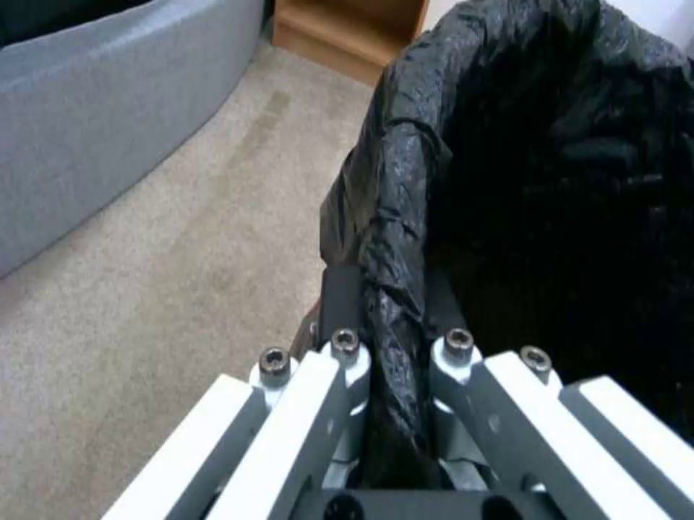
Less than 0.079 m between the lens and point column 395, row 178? No.
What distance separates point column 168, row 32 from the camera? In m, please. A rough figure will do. The camera is 0.55 m from point column 168, row 32.
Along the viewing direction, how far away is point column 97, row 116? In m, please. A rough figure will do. I'd estimate 0.47 m.
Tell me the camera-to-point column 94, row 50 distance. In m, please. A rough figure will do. It's about 0.45 m away.
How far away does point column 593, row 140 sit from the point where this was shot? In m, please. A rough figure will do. Roughly 0.17 m from the viewpoint.
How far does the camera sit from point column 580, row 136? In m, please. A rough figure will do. Somewhere near 0.17 m.
